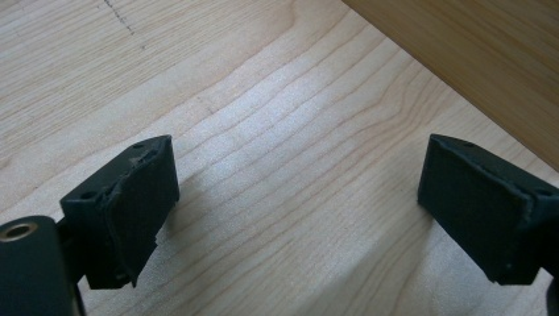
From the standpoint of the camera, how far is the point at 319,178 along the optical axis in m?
0.101

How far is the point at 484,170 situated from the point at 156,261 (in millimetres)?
95

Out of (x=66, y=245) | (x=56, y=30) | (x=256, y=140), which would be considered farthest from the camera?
(x=56, y=30)

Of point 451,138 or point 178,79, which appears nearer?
point 451,138

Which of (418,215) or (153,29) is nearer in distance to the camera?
(418,215)

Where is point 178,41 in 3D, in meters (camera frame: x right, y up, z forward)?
(-0.045, 0.052, 0.126)

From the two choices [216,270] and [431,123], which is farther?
[431,123]

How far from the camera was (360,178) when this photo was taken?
0.101 m

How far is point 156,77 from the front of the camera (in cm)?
11.8

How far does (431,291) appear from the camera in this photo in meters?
0.087

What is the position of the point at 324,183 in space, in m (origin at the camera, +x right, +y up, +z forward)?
(0.016, -0.009, 0.100)

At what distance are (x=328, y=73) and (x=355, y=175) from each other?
0.151 feet

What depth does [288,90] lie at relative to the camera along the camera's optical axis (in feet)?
0.379

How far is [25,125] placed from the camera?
0.108 meters

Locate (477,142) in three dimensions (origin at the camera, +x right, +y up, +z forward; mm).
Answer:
(75, 6, 107)

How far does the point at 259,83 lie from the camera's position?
0.383 ft

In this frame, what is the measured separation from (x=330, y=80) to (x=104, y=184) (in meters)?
0.090

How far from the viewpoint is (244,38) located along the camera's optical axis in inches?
4.98

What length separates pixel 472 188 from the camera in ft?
0.233

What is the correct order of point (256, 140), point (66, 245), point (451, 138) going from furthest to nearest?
point (256, 140) → point (451, 138) → point (66, 245)

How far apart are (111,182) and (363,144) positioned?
0.268ft

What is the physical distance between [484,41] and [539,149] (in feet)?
0.145

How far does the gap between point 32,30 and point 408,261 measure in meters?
0.180
